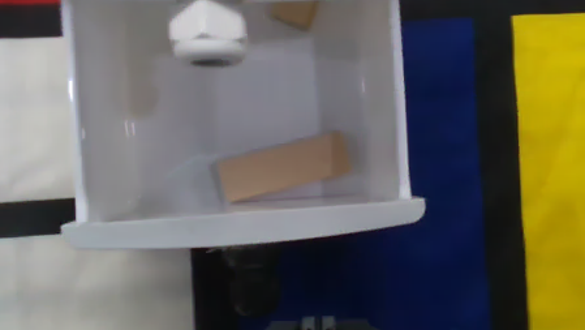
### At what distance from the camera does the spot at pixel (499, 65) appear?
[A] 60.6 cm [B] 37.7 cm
B

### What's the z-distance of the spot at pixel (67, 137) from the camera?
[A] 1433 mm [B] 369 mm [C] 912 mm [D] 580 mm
B

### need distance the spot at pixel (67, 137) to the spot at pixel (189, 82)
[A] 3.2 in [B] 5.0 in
A

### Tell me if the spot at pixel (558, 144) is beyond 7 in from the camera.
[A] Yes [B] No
A

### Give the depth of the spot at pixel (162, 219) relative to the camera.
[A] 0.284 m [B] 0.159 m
A

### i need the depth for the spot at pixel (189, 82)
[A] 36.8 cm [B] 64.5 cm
A

